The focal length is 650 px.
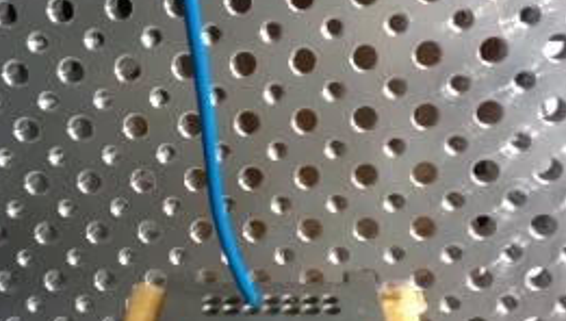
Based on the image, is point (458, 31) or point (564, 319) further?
point (564, 319)

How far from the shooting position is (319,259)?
239mm

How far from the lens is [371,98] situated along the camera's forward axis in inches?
8.72

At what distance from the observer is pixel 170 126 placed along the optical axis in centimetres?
23.0

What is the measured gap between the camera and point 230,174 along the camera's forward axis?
0.233m

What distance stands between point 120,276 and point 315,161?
0.289ft

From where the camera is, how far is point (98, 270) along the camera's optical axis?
0.247 metres

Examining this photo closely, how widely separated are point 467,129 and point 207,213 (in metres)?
0.095

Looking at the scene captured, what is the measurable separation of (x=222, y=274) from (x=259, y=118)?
0.062 m

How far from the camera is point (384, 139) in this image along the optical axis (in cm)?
22.5

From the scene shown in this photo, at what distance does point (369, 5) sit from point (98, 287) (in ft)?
0.474

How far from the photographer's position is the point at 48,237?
24.8cm

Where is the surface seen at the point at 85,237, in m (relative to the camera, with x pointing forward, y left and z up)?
(0.244, 0.075, -0.029)

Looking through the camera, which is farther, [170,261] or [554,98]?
[170,261]

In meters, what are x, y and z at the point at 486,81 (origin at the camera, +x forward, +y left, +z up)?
(0.217, -0.066, 0.025)

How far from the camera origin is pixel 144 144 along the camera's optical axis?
0.761 ft

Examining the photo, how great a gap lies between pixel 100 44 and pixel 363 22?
0.089 meters

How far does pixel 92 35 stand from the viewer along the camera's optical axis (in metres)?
0.226

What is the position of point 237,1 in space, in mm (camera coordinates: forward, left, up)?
(221, 15, 53)

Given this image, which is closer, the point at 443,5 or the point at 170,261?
the point at 443,5

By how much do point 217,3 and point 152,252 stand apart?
0.308 feet
